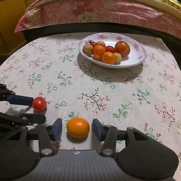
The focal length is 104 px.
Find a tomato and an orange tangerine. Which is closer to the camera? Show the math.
Tomato: at (39, 103), depth ≈ 17.6 cm
Orange tangerine: at (78, 129), depth ≈ 12.6 cm
Comparison: 12.6 < 17.6
Closer: orange tangerine
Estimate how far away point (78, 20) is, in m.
0.318
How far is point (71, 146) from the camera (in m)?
0.149
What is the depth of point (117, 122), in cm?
16.1
